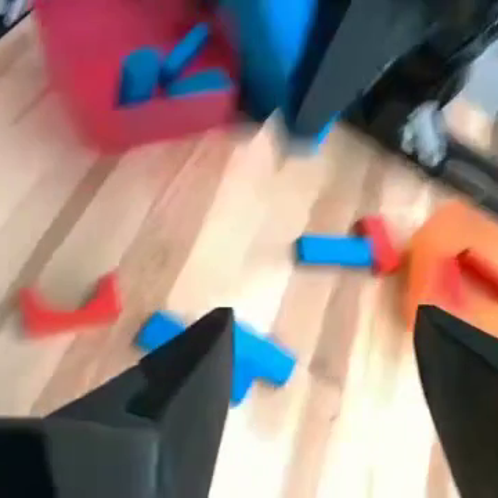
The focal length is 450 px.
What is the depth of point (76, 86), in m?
0.34
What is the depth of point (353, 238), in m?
0.46
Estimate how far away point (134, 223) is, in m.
0.37
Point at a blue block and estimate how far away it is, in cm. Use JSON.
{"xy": [321, 249], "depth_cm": 42.1}
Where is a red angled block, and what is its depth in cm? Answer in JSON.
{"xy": [371, 227], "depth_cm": 45.7}
